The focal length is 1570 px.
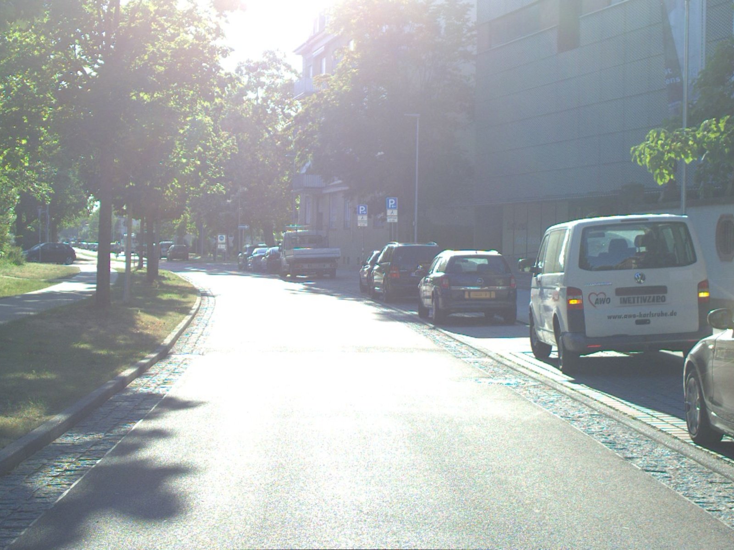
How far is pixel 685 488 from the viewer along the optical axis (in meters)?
10.2

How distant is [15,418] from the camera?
493 inches

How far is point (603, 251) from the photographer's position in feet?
63.6

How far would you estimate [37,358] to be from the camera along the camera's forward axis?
19048 millimetres

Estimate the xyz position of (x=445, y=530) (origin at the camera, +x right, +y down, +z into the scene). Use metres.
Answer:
(0.41, 1.34, 8.31)

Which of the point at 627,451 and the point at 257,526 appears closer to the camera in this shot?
the point at 257,526

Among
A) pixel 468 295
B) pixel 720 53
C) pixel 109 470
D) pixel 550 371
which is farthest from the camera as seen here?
pixel 720 53

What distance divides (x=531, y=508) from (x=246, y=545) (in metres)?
2.00

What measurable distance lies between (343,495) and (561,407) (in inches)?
252

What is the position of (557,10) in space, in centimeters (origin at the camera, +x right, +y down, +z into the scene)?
(745, -1029, 6161)

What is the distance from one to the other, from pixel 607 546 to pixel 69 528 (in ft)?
9.19

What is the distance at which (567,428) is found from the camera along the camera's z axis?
1335cm

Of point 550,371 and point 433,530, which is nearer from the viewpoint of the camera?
point 433,530

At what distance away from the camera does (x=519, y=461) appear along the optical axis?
11187 millimetres

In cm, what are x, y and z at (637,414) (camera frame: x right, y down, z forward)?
(255, 130, 1483)

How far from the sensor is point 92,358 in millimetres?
19536

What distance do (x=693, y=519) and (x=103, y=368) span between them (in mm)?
10473

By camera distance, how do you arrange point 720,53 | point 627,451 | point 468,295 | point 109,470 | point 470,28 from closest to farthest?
point 109,470, point 627,451, point 468,295, point 720,53, point 470,28

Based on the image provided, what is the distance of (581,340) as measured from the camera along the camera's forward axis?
19642mm

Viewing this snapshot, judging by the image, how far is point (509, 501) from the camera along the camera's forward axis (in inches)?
370

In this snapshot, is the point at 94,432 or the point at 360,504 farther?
the point at 94,432

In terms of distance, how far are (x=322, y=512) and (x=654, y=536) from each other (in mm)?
1809

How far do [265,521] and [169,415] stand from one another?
18.5 feet
